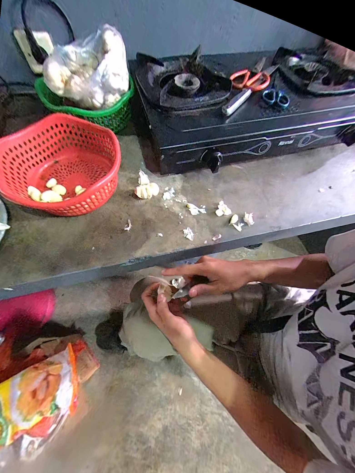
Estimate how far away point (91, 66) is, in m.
0.333
